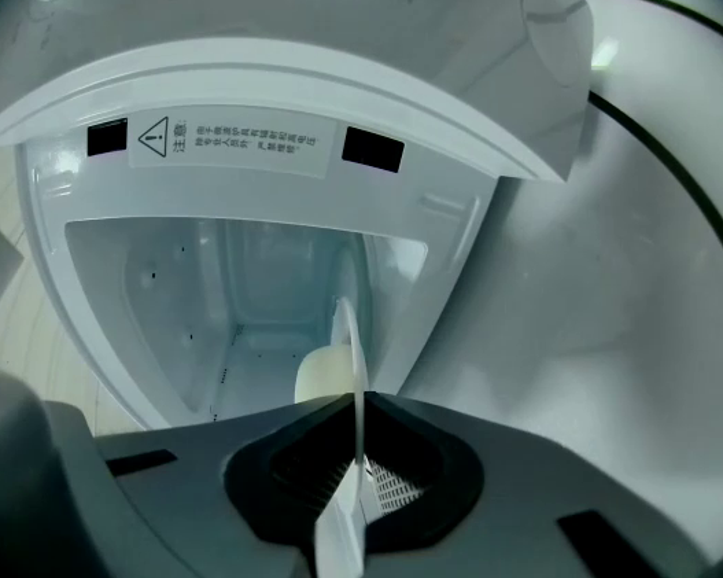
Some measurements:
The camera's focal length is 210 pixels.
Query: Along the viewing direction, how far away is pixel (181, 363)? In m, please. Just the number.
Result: 0.204
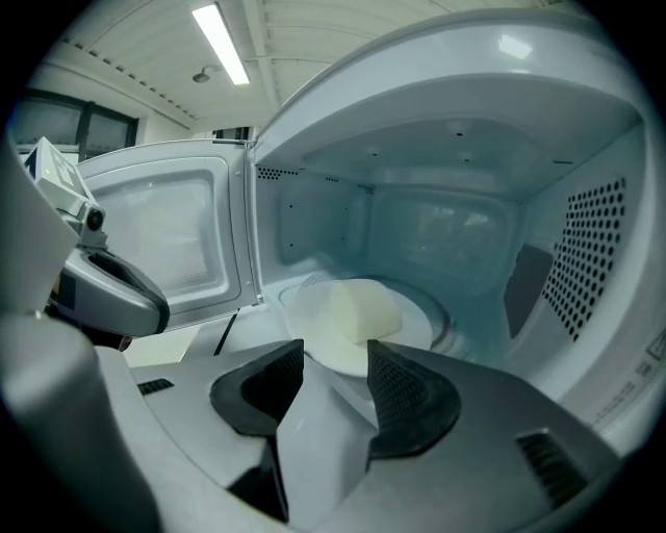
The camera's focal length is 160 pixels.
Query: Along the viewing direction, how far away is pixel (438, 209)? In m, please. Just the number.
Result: 0.245
